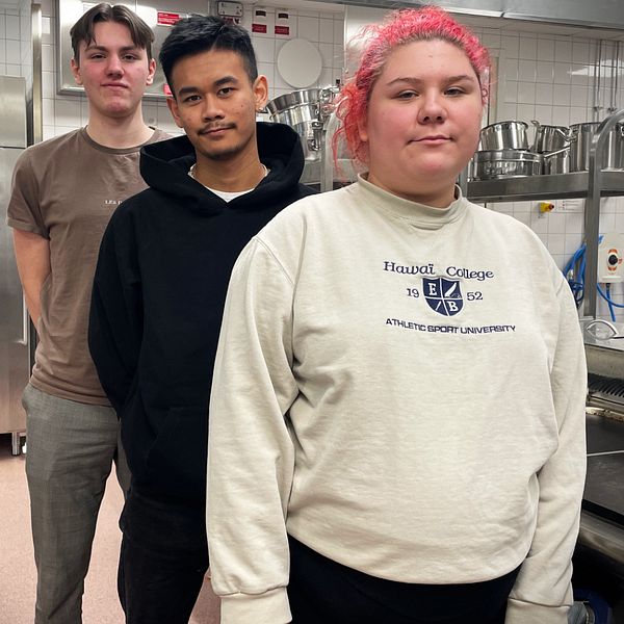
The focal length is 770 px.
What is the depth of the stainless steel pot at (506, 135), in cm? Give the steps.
Endpoints: (480, 136), (528, 135)
True size ≈ 20.4 cm
Apparent size = √((528 - 480)² + (136 - 135)²) = 48 px
Depth = focal length · true size / apparent size = 770 · 20.4 / 48 = 327.2 cm
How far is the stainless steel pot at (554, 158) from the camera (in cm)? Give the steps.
Endpoints: (564, 146), (564, 174)
True size ≈ 11.5 cm
Apparent size = 174 - 146 = 28 px
Depth = focal length · true size / apparent size = 770 · 11.5 / 28 = 316.2 cm
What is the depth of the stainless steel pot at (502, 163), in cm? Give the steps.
Endpoints: (471, 166), (542, 162)
True size ≈ 29.6 cm
Apparent size = √((542 - 471)² + (166 - 162)²) = 71 px
Depth = focal length · true size / apparent size = 770 · 29.6 / 71 = 321.0 cm
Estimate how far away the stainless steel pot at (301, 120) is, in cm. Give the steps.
Endpoints: (308, 88), (308, 159)
True size ≈ 25.5 cm
Apparent size = 159 - 88 = 71 px
Depth = focal length · true size / apparent size = 770 · 25.5 / 71 = 276.5 cm
